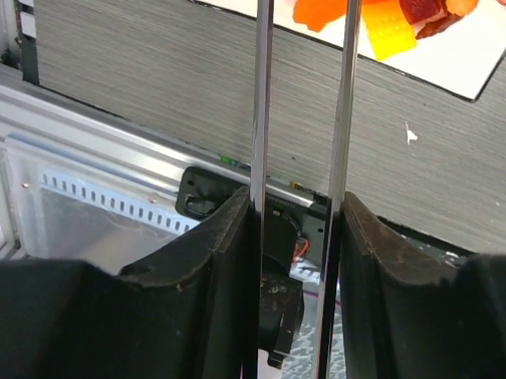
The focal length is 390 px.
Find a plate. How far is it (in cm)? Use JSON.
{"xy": [456, 61], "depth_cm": 26.2}
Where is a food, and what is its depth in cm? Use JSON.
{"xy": [392, 34], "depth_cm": 23.5}
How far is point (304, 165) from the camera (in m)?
0.368
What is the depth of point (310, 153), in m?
0.358
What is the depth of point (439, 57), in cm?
26.2
